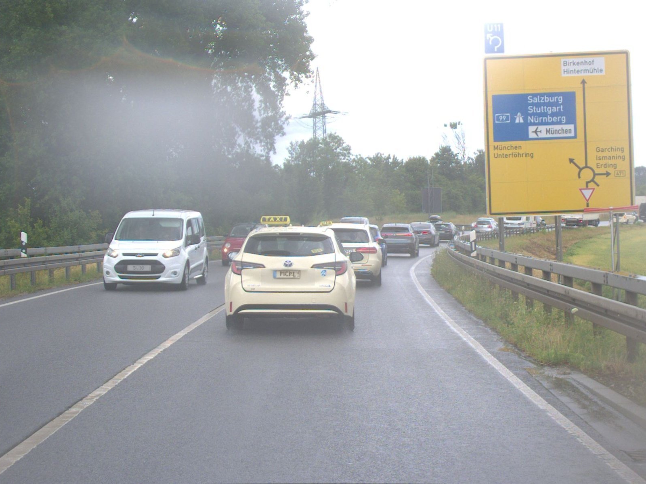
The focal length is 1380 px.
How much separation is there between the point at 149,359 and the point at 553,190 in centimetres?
2506

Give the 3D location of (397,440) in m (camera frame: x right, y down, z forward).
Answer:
(0.52, 1.36, 9.56)

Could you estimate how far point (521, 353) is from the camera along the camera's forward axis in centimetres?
1586

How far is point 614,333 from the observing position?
1614 centimetres

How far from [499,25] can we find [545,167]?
163 inches

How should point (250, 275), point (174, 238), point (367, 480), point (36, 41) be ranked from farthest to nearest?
point (36, 41)
point (174, 238)
point (250, 275)
point (367, 480)

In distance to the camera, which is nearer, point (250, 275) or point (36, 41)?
point (250, 275)

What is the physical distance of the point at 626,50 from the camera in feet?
125

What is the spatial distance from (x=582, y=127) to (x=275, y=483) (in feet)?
103

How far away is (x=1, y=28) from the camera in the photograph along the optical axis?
73335 mm

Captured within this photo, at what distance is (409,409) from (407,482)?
128 inches

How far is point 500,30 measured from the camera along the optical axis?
38.4 metres

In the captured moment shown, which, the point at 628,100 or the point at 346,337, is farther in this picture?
the point at 628,100

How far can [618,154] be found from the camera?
38.2 m

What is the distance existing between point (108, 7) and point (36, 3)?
9754mm

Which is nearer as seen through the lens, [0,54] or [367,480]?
[367,480]

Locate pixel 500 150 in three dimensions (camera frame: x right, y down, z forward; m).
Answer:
(4.94, -2.53, 38.48)

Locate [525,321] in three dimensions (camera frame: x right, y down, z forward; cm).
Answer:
(275, 108, 1887)

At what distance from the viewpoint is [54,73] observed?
68.7 m

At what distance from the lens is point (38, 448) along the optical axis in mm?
8950

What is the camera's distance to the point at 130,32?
66.0m

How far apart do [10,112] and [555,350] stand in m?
57.2

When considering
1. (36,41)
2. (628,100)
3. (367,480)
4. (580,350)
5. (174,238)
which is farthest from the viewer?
(36,41)
